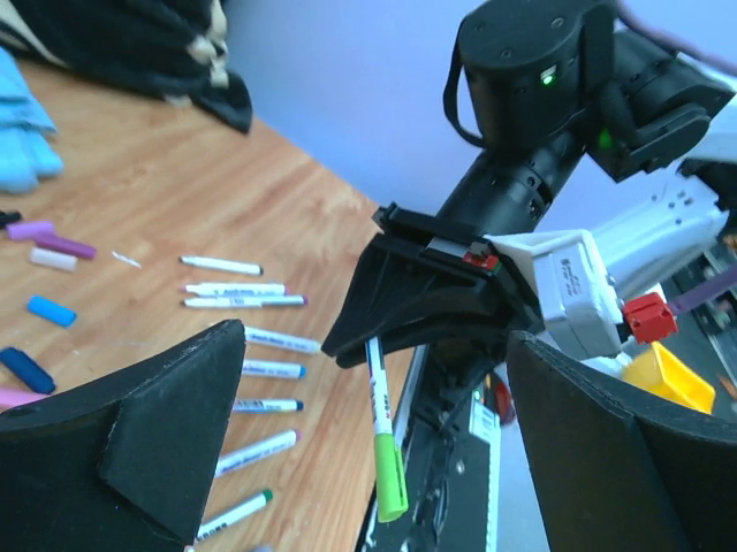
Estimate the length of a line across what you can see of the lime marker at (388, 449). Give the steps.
True size ≈ 9.5 cm
Edges: (381, 350), (393, 520)
Size in pixels = √((393 - 381)² + (520 - 350)²) = 170 px
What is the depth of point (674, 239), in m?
0.420
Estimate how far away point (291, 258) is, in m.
0.531
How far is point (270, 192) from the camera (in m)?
0.594
